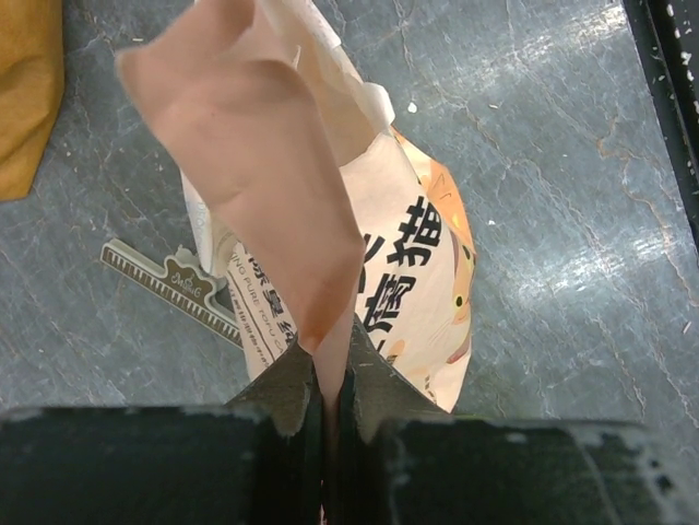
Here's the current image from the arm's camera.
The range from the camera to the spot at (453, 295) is 0.227m.
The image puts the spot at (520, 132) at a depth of 0.328m.
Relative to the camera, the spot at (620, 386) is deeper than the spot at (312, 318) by 0.246m.
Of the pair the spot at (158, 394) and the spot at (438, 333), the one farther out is the spot at (158, 394).
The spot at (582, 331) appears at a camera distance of 0.342m.
